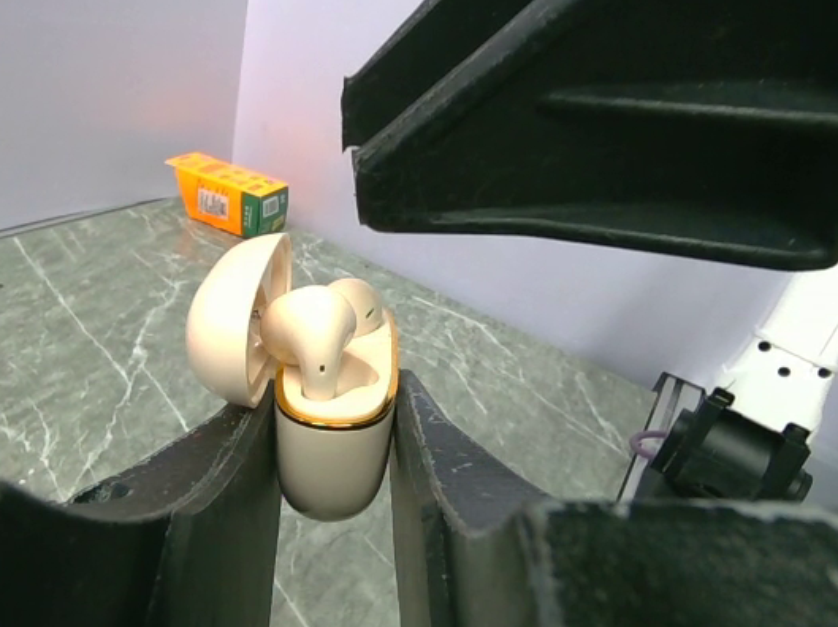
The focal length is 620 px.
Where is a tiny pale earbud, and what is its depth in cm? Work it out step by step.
Position in the image: (308, 326)
Opposite edges: (260, 324), (342, 350)
Size in pixels = √((342 - 260)² + (350 - 324)²) = 86 px
Actual size ≈ 1.6 cm
Depth = focal length × actual size / size in pixels = 620 × 1.6 / 86 = 11.5 cm
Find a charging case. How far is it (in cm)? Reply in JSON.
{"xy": [331, 442], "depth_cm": 10.6}
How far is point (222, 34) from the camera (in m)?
0.88
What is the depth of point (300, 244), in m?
0.87
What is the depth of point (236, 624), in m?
0.09
